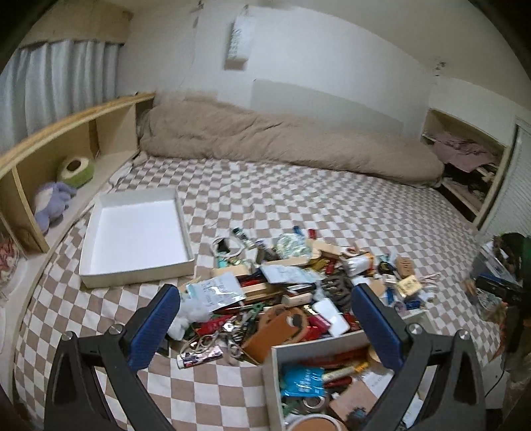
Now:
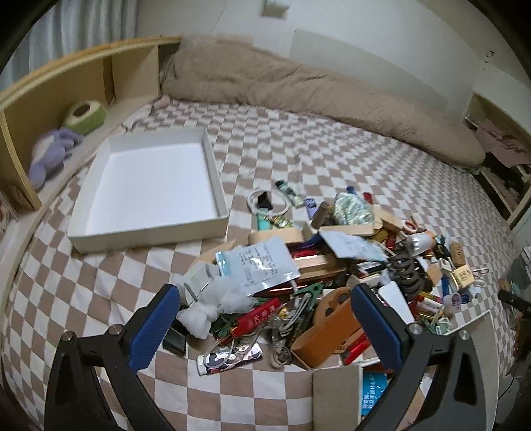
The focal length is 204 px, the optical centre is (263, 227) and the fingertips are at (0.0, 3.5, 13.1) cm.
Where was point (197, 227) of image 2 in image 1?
[173, 268]
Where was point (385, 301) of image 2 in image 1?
[318, 313]
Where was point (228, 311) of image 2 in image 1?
[195, 321]
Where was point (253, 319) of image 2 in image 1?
[212, 325]
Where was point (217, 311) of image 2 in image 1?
[188, 322]
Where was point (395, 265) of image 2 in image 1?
[328, 285]
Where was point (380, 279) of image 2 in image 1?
[313, 297]
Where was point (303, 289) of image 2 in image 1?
[248, 307]
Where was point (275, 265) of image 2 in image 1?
[227, 291]
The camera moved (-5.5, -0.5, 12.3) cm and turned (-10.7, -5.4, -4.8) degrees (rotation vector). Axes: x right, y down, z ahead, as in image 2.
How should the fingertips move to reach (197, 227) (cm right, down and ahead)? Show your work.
Same point in image 1: (173, 268)
Lens distortion: small
Without the rotation = (173, 268) rotated by (10.7, 5.4, 4.8) degrees = (195, 222)
Parallax in y = 222 - 227 = -5 px, too small to triangulate
Depth by eye ≈ 28.7 cm
Right of the camera ≈ -9.6 cm
Down from the camera ≈ 0.0 cm
From the fingertips = (right, down, depth) - fingertips = (-9.6, 0.0, 28.7) - (0.0, 3.5, 13.1) = (-9.6, -3.5, 15.6) cm
Between the fingers? no
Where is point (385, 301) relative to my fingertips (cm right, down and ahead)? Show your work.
Same point in image 1: (318, 313)
Lens distortion: too large to triangulate
Depth by eye ≈ 26.3 cm
Right of the camera ≈ 19.0 cm
Down from the camera ≈ 11.6 cm
From the fingertips = (right, down, depth) - fingertips = (19.0, 11.6, 26.3) - (0.0, 3.5, 13.1) = (19.0, 8.1, 13.2) cm
Between the fingers? no
